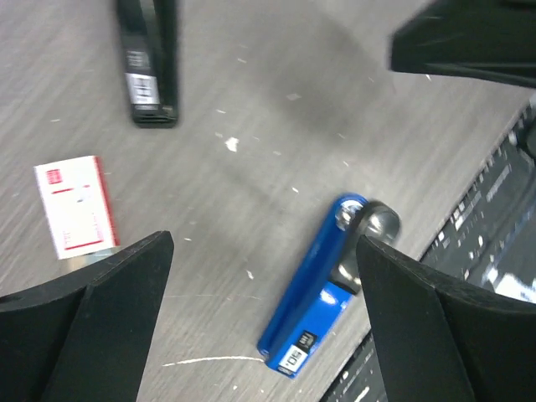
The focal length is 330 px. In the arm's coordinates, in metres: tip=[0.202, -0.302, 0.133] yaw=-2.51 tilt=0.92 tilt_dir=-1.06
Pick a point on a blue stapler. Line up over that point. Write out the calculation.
Blue stapler: at (322, 286)
Spot straight below the gripper: (240, 227)
Gap right in the image ≈ 0.052 m
Gap up in the image ≈ -0.038 m
Image right, in the arm's axes = (cos(yaw), sin(yaw)) = (cos(-2.51), sin(-2.51)) = (-0.807, -0.590)
Image up, in the arm's axes = (-sin(yaw), cos(yaw)) = (0.590, -0.807)
Move = gap right × image right + gap up × image up = 0.052 × (-0.807, -0.590) + (-0.038) × (0.590, -0.807) = (-0.064, 0.000) m
New position = tip + move = (0.202, -0.302) + (-0.064, 0.000) = (0.138, -0.302) m
Length of the move = √((-0.064)² + 0.000²) = 0.064 m
Already lined up (within 0.02 m)? 0.064 ≥ 0.02, so no
